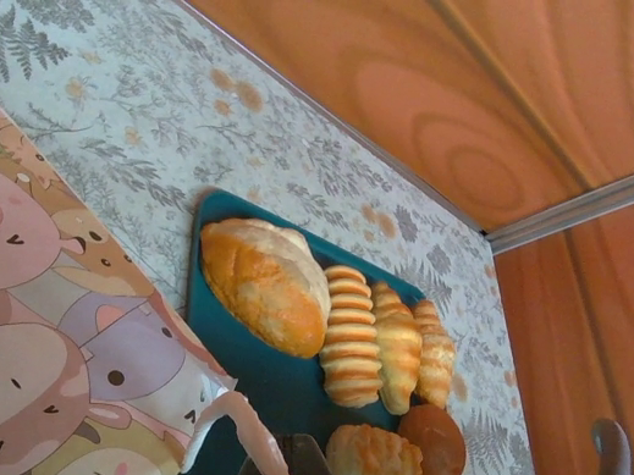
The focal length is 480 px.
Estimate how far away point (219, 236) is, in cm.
40.9
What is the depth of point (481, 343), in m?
0.765
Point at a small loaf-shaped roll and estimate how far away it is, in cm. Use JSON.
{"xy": [371, 459], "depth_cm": 42.5}
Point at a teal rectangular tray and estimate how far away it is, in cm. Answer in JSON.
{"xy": [251, 380], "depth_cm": 41.5}
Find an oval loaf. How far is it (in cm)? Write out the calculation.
Pixel: (268, 285)
Edges: (213, 222), (324, 332)
Size in the image = √((324 - 213)² + (332 - 222)²) = 156 px
Physical size ≈ 13.9 cm
Depth = focal length × physical size / size in the image = 480 × 13.9 / 156 = 42.8 cm
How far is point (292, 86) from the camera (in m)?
0.627
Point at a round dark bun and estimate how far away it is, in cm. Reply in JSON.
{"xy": [433, 446], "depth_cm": 49.7}
